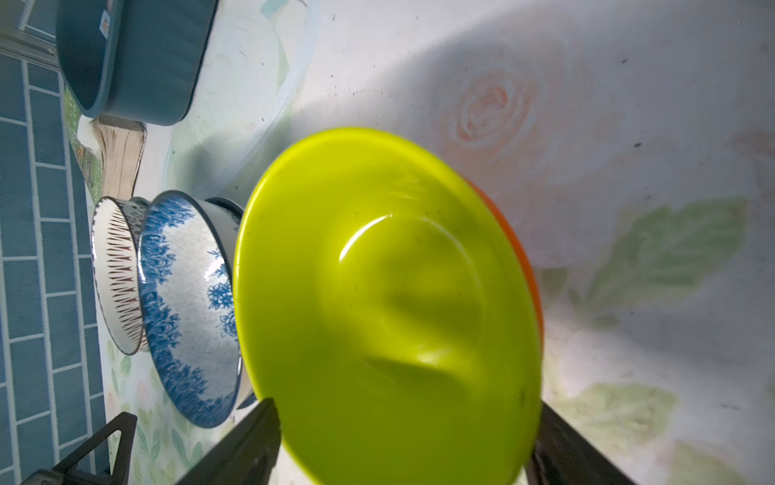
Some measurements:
to get to the lime-green bowl at (361, 295), which way does the gripper go and how far on each axis
Measure in m.
Answer:
0.015 to the left / 0.013 up / 0.043 forward
How far do I need to slide sideways to line up with the patterned bowl at (122, 268), in m?
Answer:
0.248 to the left
Would moving the gripper 0.35 meters in its pointing direction leave it still before the patterned bowl at (122, 268)?
Answer:
No
